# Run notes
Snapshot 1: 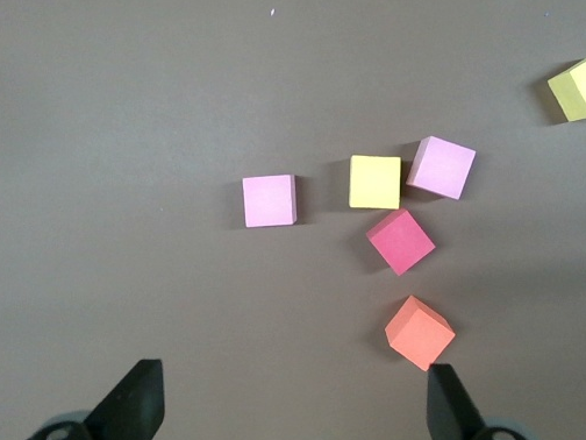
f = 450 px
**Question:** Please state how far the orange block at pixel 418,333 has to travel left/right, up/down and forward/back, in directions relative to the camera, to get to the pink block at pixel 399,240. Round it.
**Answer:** left: 3 centimeters, up: 12 centimeters and back: 1 centimeter

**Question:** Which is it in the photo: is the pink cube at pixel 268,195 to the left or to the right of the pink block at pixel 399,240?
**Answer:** left

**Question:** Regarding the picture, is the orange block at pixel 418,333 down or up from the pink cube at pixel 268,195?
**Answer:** down

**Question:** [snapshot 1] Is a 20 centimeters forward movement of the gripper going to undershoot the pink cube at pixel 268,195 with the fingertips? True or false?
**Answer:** true

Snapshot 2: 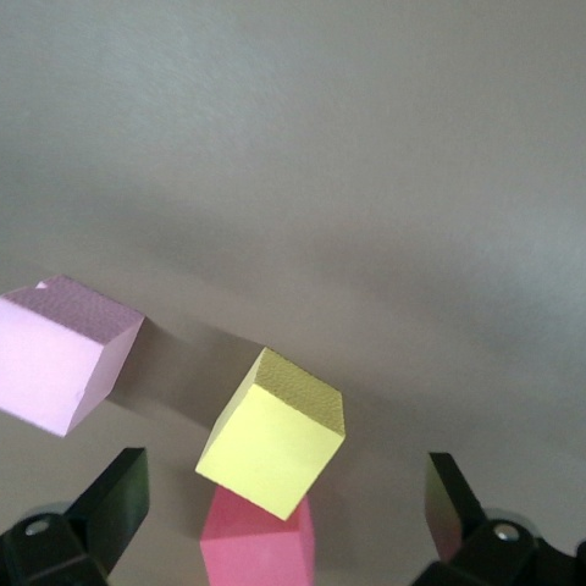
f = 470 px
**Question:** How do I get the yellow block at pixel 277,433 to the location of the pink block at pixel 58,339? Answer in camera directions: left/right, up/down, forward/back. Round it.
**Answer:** left: 12 centimeters, up: 5 centimeters and back: 1 centimeter

